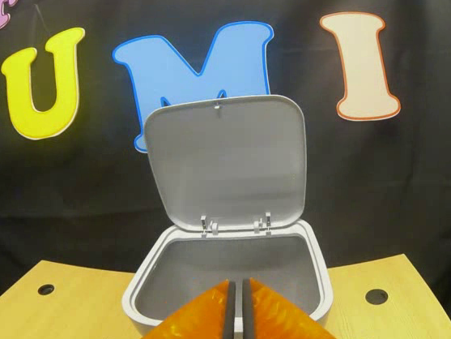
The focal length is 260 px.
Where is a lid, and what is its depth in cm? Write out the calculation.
Position in the image: (224, 141)
Opposite edges: (151, 168), (305, 159)
Apparent size = sqrt((305 - 151)^2 + (168 - 159)^2) = 154 px
Physical size ≈ 19.1 cm
Depth = focal length * physical size / apparent size = 260 * 19.1 / 154 = 32.2 cm
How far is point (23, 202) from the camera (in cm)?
56.8
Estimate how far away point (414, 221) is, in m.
0.610
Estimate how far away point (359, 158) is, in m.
0.575
